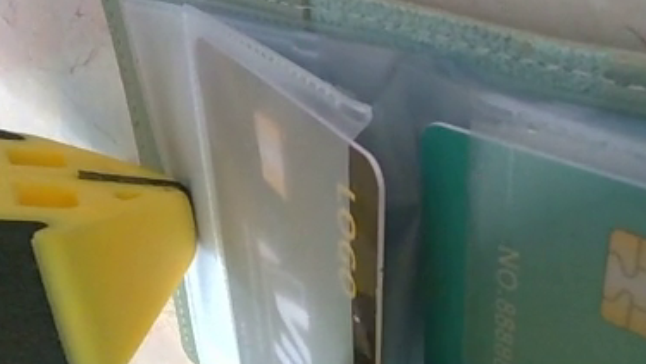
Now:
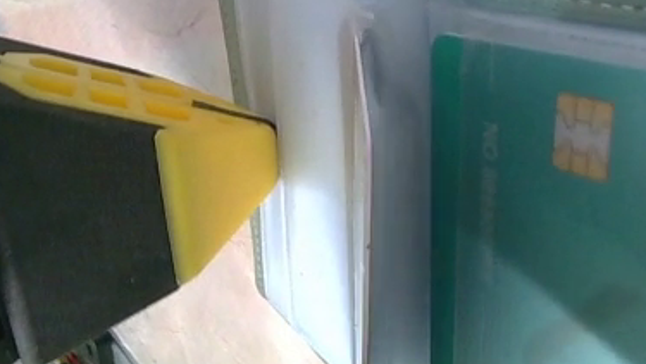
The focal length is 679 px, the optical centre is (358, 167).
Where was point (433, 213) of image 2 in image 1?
[428, 325]
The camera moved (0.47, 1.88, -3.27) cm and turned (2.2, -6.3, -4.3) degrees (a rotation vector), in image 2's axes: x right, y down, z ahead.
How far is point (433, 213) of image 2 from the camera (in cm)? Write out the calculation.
Match in image 1: (428, 325)
Lens distortion: small
With the camera's turn undone = (428, 325) rotated by (-2.2, 6.3, 4.3) degrees = (492, 363)
Disparity in y = 363 - 213 = 150 px
Pixels from centre = 363 - 167 = 196 px
Depth = (focal length * move down - pixels from centre * move ahead) / disparity = (679 * 1.88 - 196 * (-3.27)) / 150 = (1276.52 - (-640.92)) / 150 = 1917.44 / 150 = 12.8 cm
